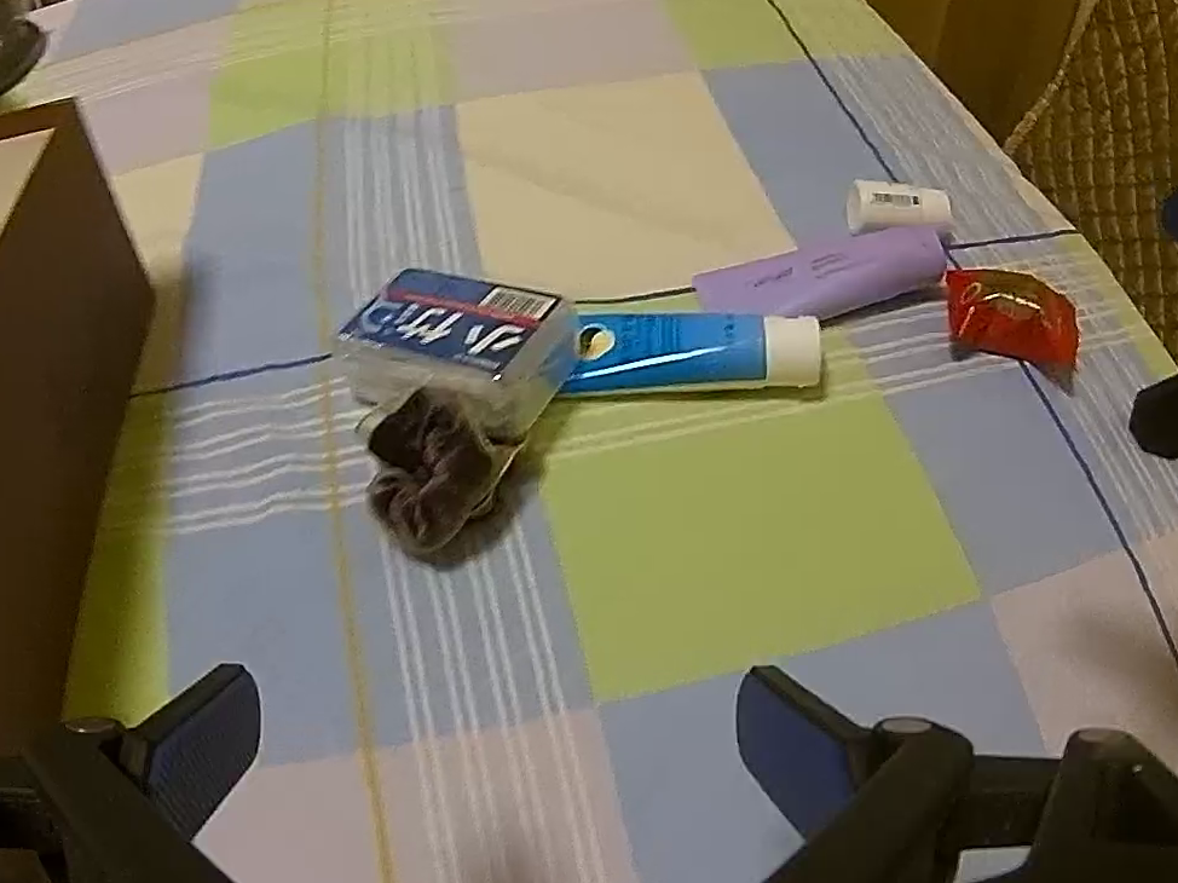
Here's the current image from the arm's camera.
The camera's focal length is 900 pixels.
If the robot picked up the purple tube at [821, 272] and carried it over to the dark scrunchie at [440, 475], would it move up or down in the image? down
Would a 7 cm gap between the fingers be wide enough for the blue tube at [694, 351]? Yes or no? Yes.
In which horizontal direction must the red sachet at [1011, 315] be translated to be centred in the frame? left
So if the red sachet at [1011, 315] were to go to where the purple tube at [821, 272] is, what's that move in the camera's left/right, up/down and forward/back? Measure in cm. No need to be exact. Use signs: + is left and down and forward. +8, -2, +3
